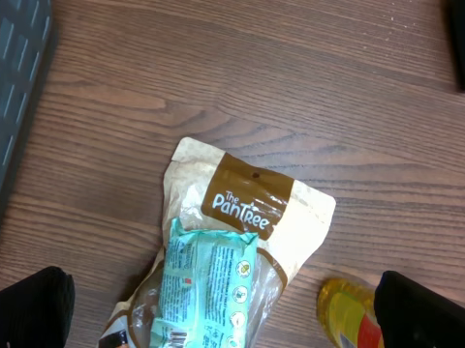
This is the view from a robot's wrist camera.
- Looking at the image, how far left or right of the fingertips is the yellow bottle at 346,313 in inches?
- Right 4.1 inches.
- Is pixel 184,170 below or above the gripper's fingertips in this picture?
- Above.
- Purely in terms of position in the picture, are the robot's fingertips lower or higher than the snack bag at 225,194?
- Lower.
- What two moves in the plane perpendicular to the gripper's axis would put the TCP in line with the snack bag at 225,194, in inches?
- Right 0.2 inches, down 2.5 inches.
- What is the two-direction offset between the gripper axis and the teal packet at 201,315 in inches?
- Left 0.5 inches, down 5.3 inches.
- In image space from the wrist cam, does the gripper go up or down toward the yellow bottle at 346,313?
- Down.
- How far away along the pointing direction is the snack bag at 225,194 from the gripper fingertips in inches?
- 6.5 inches.
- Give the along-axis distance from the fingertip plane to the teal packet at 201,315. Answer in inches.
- 4.0 inches.
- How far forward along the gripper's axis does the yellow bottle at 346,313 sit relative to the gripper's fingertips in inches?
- 4.2 inches.
